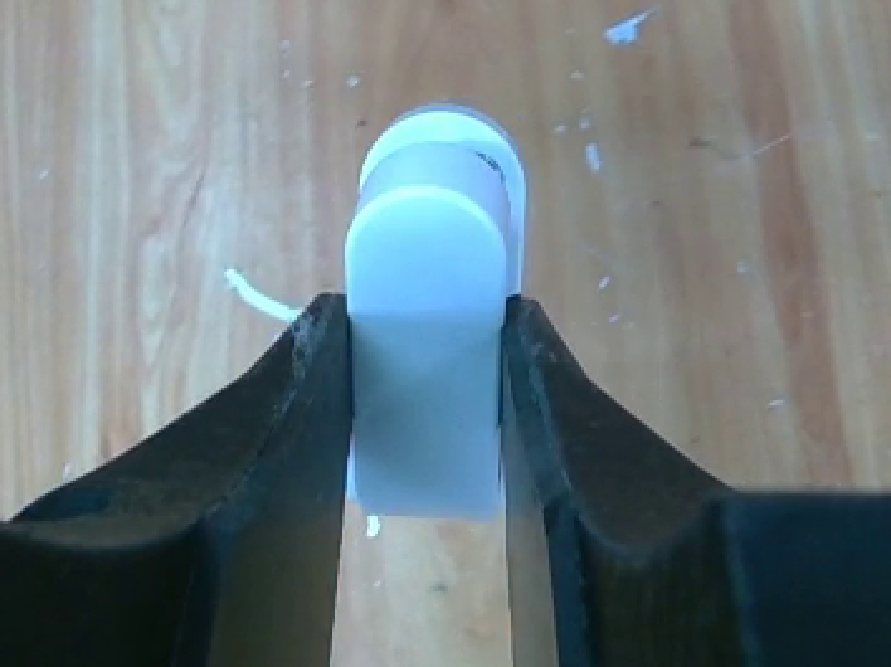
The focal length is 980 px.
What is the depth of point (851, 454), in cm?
27.4
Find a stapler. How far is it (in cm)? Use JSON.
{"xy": [426, 278], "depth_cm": 13.0}
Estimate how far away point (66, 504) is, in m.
0.073
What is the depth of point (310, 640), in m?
0.102
